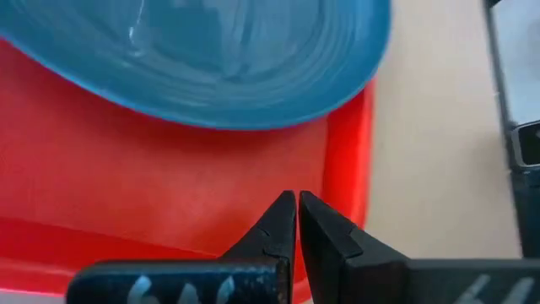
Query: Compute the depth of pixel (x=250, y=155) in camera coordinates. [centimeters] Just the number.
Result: 17.3
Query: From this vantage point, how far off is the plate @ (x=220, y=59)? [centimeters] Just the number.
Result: 17.7
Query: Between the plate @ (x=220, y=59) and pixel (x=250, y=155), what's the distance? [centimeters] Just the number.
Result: 6.6
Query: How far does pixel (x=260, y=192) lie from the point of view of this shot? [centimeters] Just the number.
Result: 17.0
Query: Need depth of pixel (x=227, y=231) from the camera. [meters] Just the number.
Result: 0.157
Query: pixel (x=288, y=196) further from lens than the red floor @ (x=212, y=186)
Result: Nope
